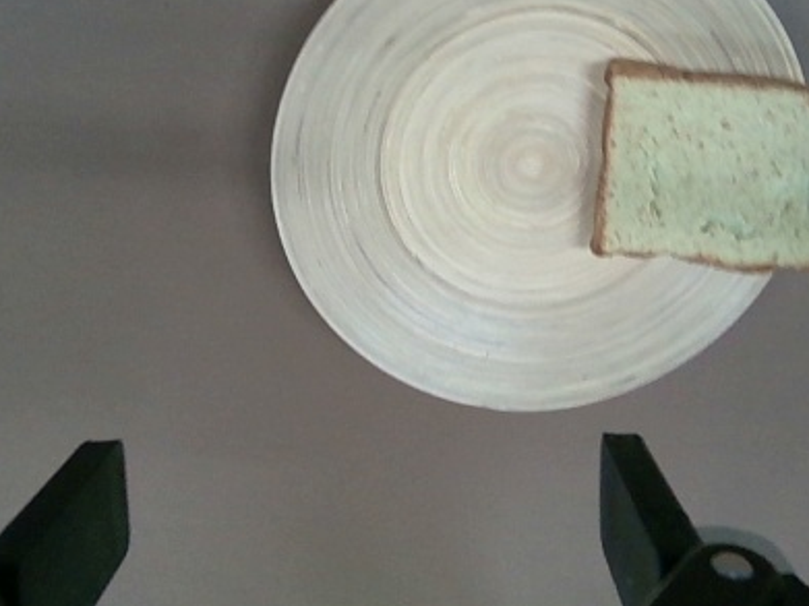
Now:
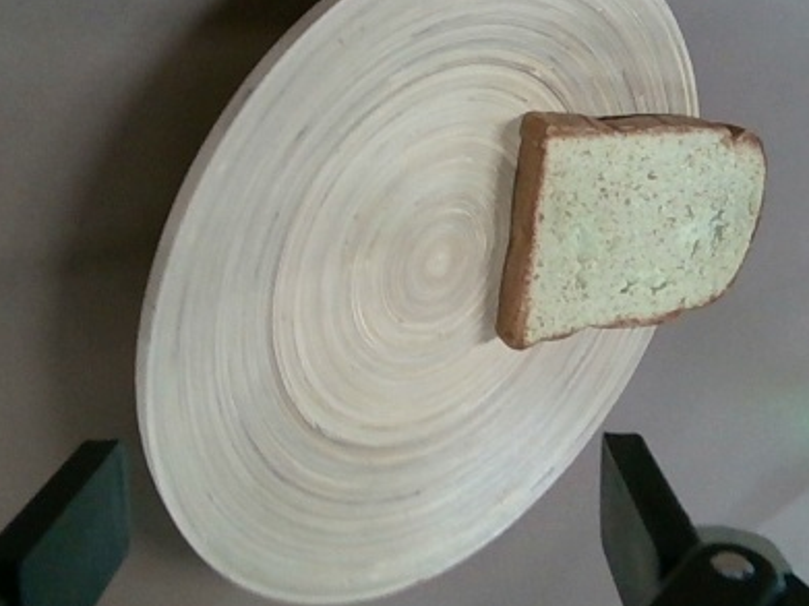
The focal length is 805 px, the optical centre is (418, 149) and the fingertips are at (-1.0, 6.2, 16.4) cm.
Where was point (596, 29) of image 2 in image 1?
out of view
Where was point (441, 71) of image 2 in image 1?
[518, 12]
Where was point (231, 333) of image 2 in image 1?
[344, 163]
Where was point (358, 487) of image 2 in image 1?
[449, 316]
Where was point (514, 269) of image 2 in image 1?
[597, 187]
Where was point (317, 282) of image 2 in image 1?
[418, 151]
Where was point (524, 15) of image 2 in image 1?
out of view
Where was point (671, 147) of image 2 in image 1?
[746, 101]
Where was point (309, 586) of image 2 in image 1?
[394, 364]
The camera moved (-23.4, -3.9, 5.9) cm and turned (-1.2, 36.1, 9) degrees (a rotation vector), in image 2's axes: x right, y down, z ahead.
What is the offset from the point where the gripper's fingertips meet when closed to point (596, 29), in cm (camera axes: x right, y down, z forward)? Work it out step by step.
Same point in image 1: out of view, so can't triangulate
Estimated depth ≈ 35.8 cm
Right of the camera = (x - centre x) × depth / focal length = (596 - 418) × 35.8 / 805 = 7.9 cm
Down from the camera = (y - centre y) × depth / focal length = (29 - 149) × 35.8 / 805 = -5.3 cm
From the fingertips = (right, down, depth) - fingertips = (7.9, -5.3, 35.8) - (-1.0, 6.2, 16.4) = (8.9, -11.5, 19.4) cm
Between the fingers? no
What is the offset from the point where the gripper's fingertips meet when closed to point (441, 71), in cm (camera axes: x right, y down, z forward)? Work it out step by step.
Same point in image 1: (518, 12)
Lens distortion: small
Corrected for the turn = (518, 12) rotated by (1.2, -36.1, -9) degrees = (-57, 2)
Parallax in x = -57 - 441 = -498 px
Pixels from centre = -57 - 418 = -475 px
Depth = (focal length × move right - pixels from centre × move ahead) / parallax = (805 × (-23.4) - (-475) × 5.9) / (-498) = (-18837 - (-2802.5)) / (-498) = -16034.5 / (-498) = 32.2 cm
Right of the camera = (x - centre x) × depth / focal length = (441 - 418) × 32.2 / 805 = 0.9 cm
Down from the camera = (y - centre y) × depth / focal length = (71 - 149) × 32.2 / 805 = -3.1 cm
From the fingertips = (right, down, depth) - fingertips = (0.9, -3.1, 32.2) - (-1.0, 6.2, 16.4) = (1.9, -9.3, 15.8) cm
Between the fingers? no
